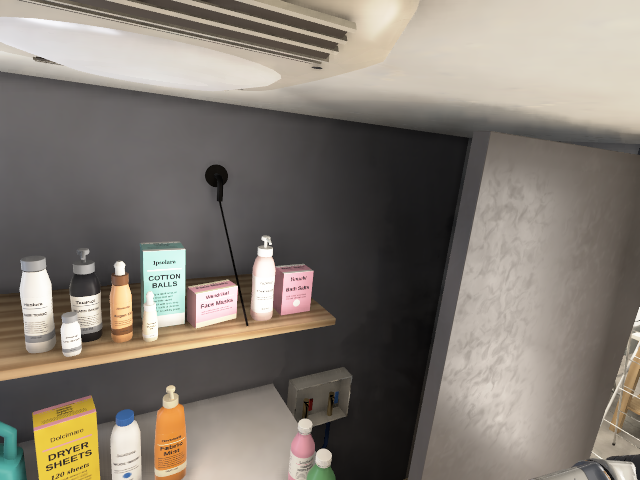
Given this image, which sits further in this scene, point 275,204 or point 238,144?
point 275,204

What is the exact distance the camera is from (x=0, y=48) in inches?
11.43

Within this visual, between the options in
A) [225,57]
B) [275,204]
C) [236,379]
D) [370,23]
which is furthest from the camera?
[236,379]

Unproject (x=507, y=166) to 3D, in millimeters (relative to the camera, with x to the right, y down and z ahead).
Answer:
(329, -129, 656)

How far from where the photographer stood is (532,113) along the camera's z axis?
68.7cm

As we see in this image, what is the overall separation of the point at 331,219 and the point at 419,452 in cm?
82.0

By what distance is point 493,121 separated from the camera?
885mm

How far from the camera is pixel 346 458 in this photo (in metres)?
1.79

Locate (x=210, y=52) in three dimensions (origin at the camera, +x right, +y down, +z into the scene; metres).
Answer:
(-0.066, -0.112, 0.224)

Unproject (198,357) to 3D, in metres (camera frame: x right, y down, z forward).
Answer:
(-0.417, 0.403, 1.284)

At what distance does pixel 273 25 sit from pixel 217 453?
4.023 feet

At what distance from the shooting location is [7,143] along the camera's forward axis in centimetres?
89.9

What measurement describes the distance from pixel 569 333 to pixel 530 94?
697mm

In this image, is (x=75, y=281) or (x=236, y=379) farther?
(x=236, y=379)

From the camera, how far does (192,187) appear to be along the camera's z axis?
1.13 m

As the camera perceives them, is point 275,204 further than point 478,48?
Yes

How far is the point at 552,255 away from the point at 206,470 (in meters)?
1.06

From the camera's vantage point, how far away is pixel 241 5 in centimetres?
16.7

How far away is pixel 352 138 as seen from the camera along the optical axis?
134.8 centimetres

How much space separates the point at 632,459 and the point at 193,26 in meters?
0.81

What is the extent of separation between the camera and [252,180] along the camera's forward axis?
47.70 inches

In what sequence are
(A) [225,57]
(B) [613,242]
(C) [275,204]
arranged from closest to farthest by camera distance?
1. (A) [225,57]
2. (B) [613,242]
3. (C) [275,204]

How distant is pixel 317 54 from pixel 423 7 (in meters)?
0.09
